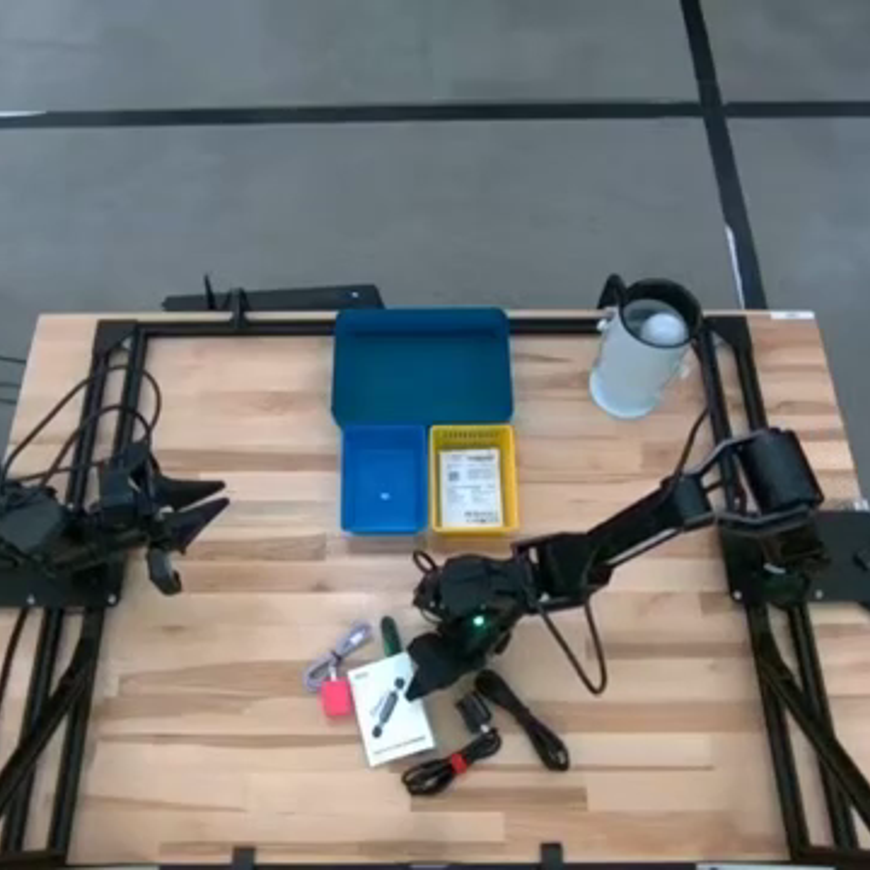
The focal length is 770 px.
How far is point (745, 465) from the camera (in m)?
0.70
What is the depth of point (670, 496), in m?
0.71
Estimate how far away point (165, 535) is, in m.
0.84
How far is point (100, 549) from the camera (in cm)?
84.3
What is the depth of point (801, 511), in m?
0.67
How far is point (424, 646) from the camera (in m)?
0.84
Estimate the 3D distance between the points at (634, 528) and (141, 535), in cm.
52.5
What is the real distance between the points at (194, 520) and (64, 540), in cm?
13.5
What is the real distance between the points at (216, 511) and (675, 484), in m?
0.49
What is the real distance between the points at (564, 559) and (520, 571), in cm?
4.9
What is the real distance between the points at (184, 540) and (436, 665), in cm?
31.5
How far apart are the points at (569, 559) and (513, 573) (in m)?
0.06
